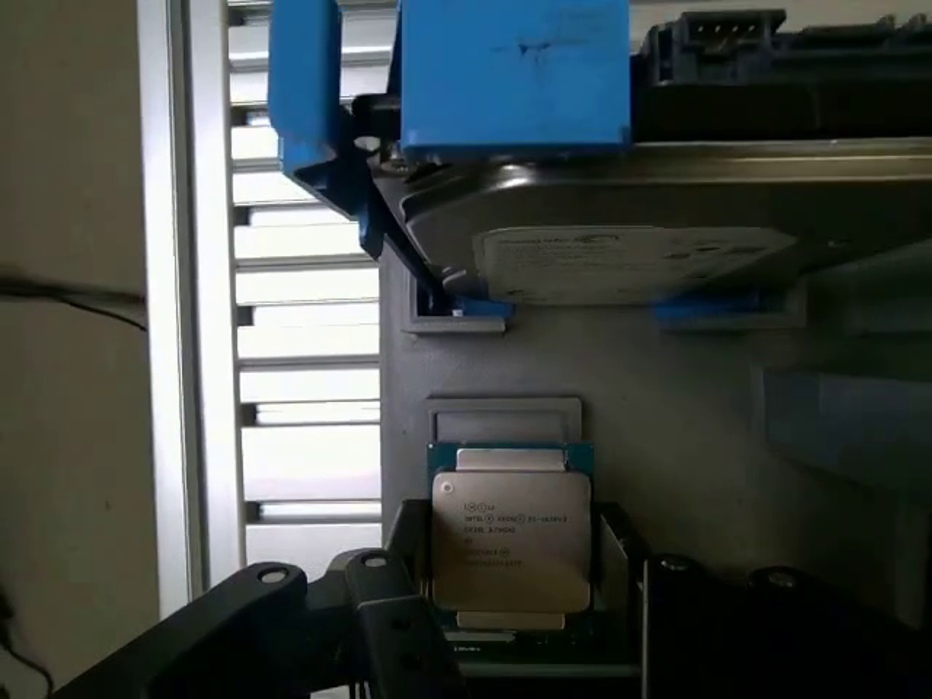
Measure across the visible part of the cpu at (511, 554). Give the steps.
Physical size ≈ 4.6 cm
Edges: (511, 446), (511, 628)
Apparent size = 628 - 446 = 182 px
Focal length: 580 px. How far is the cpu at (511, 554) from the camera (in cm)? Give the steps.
Distance = focal length * physical size / apparent size = 580 * 4.6 / 182 = 14.7 cm
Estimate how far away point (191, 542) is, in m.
0.23
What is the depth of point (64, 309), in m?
1.07
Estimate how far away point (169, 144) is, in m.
0.23
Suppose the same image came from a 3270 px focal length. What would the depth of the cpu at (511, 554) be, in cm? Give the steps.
Distance = focal length * physical size / apparent size = 3270 * 4.6 / 182 = 82.6 cm
